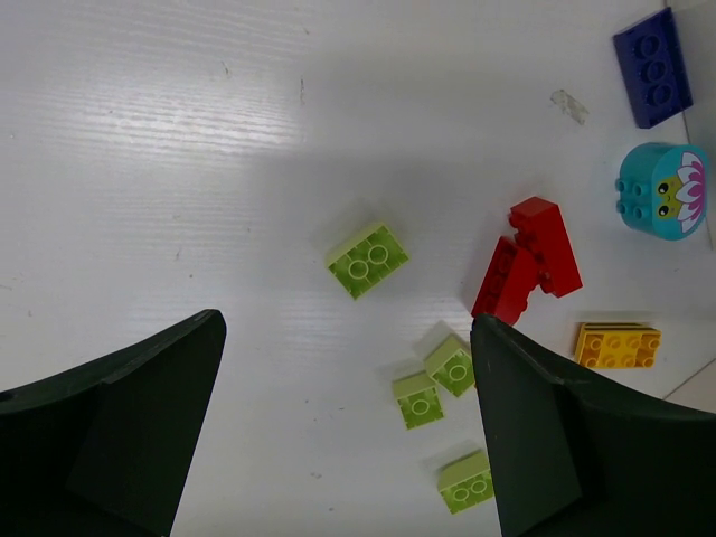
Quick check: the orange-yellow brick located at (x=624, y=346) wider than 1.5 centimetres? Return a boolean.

True

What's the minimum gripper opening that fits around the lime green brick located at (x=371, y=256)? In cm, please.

About 4.6 centimetres, judging by the image.

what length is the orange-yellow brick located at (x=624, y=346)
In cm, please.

It's 6.4 centimetres long.

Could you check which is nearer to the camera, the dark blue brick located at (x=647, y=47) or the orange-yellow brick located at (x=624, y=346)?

The dark blue brick.

